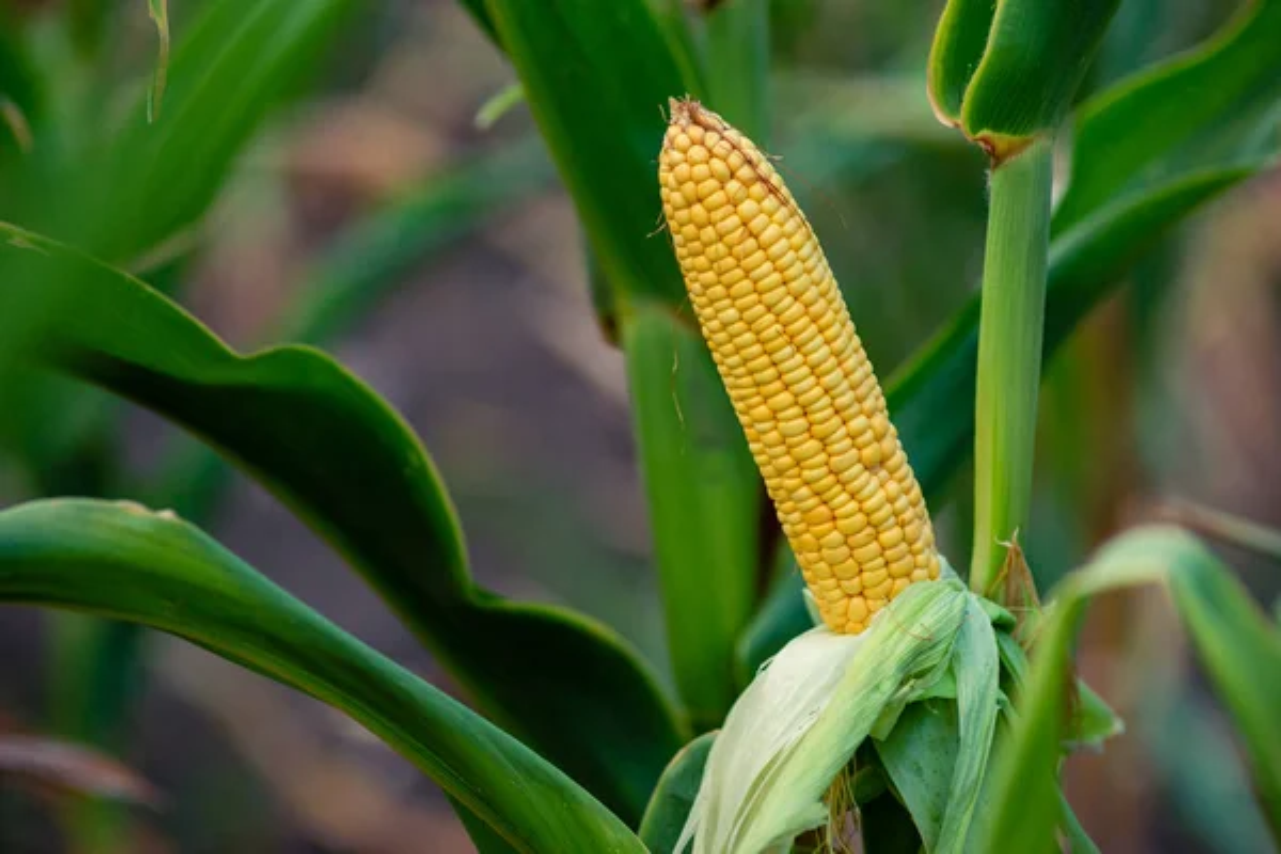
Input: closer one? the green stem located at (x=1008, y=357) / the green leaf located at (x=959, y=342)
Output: the green stem
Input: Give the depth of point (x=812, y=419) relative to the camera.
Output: around 0.69 m
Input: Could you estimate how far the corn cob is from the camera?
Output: around 0.69 m
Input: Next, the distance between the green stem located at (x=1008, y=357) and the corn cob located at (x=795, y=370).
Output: around 0.07 m
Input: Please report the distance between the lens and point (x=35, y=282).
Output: around 0.63 m
